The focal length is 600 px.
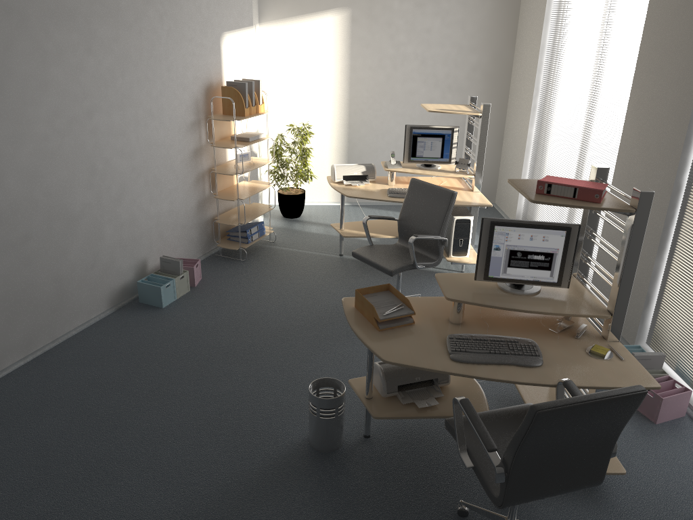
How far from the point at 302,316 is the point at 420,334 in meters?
1.84

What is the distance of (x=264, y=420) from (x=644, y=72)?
143 inches

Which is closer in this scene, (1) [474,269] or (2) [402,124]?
(1) [474,269]

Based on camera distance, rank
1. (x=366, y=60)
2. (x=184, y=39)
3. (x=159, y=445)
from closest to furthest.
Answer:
(x=159, y=445) < (x=184, y=39) < (x=366, y=60)

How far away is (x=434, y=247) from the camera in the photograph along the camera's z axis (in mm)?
4788

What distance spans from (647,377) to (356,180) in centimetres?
364

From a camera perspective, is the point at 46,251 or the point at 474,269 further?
the point at 474,269

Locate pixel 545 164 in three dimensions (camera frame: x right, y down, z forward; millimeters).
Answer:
(2113, -1012, 6385)

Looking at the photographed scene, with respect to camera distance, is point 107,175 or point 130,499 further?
point 107,175

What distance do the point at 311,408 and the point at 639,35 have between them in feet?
12.1

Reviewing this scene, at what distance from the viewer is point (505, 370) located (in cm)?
293

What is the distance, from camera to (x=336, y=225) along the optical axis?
615 centimetres

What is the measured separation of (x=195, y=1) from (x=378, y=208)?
11.0 feet

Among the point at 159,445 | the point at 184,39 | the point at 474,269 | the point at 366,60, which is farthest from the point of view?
the point at 366,60

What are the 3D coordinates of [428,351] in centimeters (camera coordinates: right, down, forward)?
(42, 47, 308)

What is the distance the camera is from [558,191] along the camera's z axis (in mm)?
3074

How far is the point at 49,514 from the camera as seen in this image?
9.72 feet

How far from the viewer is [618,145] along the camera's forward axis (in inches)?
192

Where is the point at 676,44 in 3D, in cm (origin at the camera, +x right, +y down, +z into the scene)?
(220, -144, 401)

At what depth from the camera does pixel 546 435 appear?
226cm

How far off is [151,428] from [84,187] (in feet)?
6.30

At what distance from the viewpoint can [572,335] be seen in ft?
10.7

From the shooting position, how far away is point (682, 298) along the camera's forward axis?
4053 mm
